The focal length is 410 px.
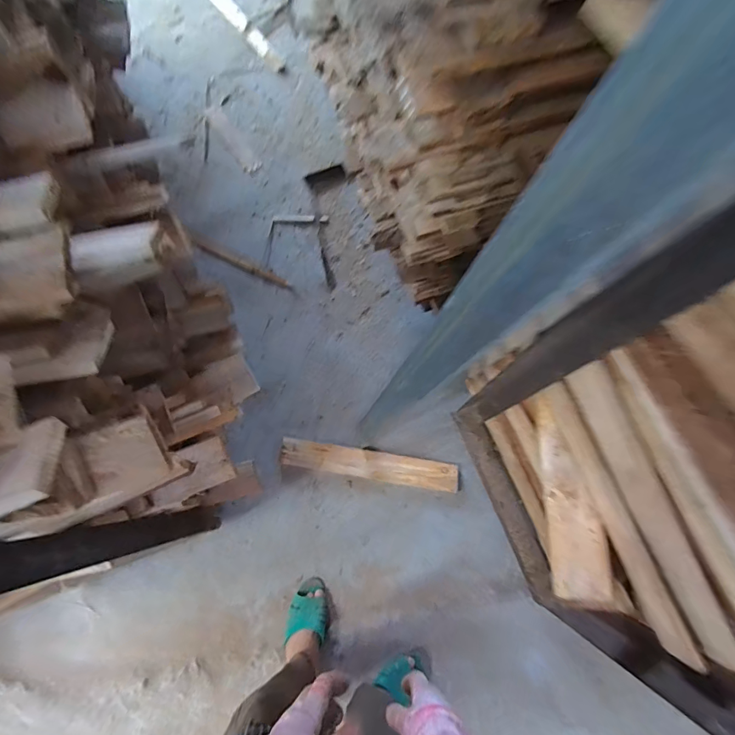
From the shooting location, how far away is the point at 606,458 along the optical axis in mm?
524

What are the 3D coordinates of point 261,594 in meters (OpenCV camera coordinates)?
(-0.272, 0.586, 1.056)

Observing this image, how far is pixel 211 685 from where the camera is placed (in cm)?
96.3

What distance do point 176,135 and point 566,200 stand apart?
5.121 ft

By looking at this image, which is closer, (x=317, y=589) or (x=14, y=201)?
(x=14, y=201)

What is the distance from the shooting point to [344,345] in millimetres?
1211

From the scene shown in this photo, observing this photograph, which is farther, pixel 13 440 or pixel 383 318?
pixel 383 318

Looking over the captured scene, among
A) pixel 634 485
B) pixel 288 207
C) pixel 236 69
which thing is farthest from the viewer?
pixel 236 69

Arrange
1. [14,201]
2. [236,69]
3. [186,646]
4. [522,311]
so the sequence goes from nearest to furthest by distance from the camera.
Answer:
[522,311] → [14,201] → [186,646] → [236,69]

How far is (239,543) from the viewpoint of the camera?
1.08 m

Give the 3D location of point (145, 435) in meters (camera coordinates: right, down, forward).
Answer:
(-0.237, 0.072, 0.437)

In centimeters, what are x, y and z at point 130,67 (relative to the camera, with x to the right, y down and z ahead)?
(-83.5, -105.9, 144.4)

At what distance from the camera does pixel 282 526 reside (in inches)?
42.92

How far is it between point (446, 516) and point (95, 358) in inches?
35.88

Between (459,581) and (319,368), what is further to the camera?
(319,368)

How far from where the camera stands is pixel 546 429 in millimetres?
630

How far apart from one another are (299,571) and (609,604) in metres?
0.74

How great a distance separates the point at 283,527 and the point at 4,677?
737mm

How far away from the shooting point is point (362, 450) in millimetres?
1096

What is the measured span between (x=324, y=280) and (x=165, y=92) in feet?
2.98

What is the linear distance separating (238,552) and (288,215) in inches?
39.77

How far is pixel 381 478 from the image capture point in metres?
1.09

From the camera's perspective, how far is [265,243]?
129.9 centimetres
